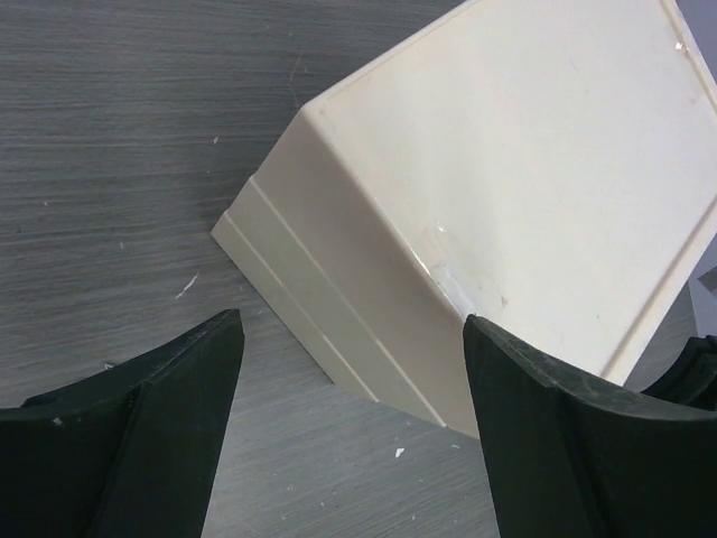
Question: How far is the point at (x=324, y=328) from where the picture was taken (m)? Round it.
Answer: 0.29 m from the camera.

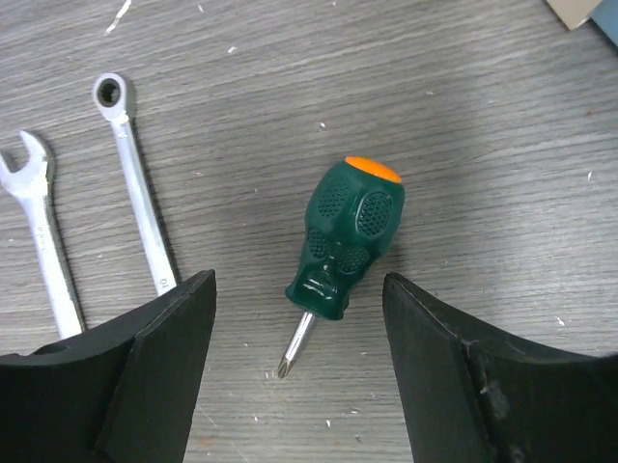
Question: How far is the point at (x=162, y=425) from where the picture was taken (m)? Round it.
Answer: 0.09 m from the camera.

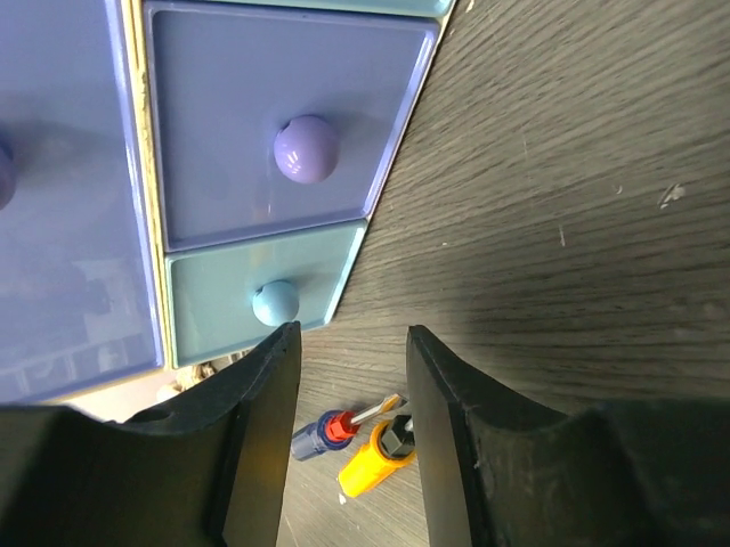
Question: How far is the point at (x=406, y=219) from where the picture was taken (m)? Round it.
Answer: 0.16 m from the camera.

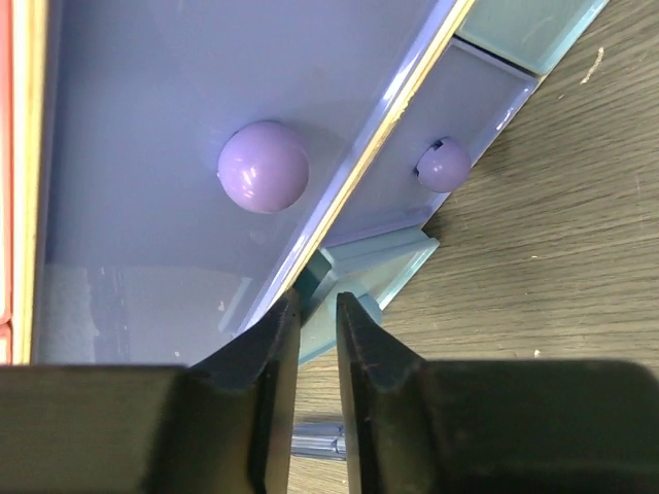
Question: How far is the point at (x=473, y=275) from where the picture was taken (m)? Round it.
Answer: 0.18 m from the camera.

